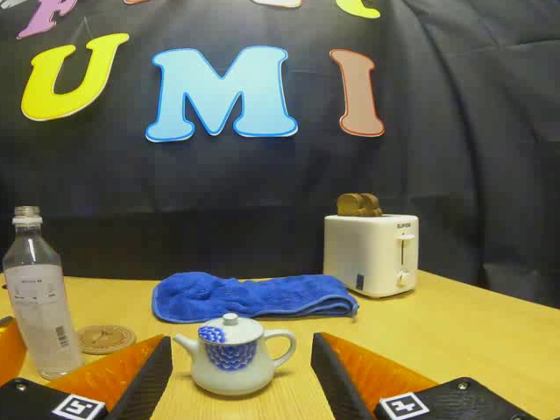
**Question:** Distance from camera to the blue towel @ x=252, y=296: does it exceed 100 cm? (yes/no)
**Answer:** no

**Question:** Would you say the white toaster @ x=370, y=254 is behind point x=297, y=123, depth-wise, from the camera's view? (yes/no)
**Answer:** no

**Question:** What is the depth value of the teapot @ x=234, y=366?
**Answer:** 20.9 cm

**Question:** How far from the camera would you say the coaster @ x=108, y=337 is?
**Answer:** 27.8 cm

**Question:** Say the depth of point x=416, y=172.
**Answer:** 77.3 cm

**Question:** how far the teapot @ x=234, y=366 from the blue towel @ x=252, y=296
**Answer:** 23.6 cm

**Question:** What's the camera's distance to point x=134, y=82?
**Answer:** 60.5 cm

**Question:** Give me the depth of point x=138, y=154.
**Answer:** 60.5 cm

